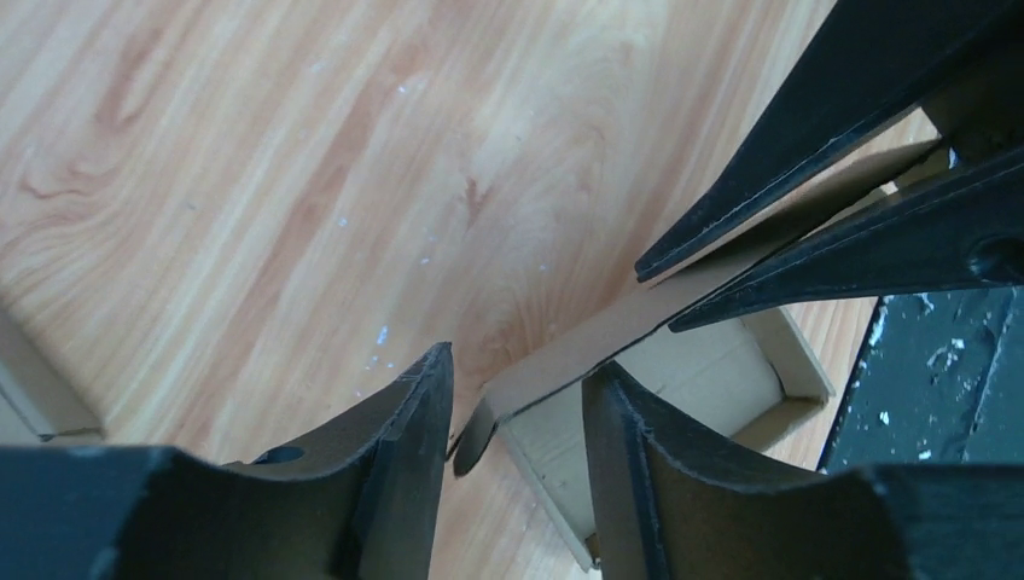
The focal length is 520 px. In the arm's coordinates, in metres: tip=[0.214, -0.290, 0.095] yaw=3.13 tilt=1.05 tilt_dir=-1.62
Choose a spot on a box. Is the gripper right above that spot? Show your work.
Box: pixel (734, 369)
Going straight down, the gripper lands at: (500, 364)
Error right in the picture ≈ 0.112 m
Error up in the picture ≈ -0.001 m
Picture right, in the arm's axes = (cos(yaw), sin(yaw)) = (cos(3.13), sin(3.13)) = (-1.000, 0.012)
Picture up, in the arm's axes = (-sin(yaw), cos(yaw)) = (-0.012, -1.000)
Move = error right × picture right + error up × picture up = 0.112 × (-1.000, 0.012) + (-0.001) × (-0.012, -1.000) = (-0.112, 0.002) m
Goal = tip + move = (0.214, -0.290) + (-0.112, 0.002) = (0.102, -0.288) m
Distance to move = √((-0.112)² + 0.002²) = 0.112 m
Lined up (within 0.02 m)? 0.112 ≥ 0.02, so no
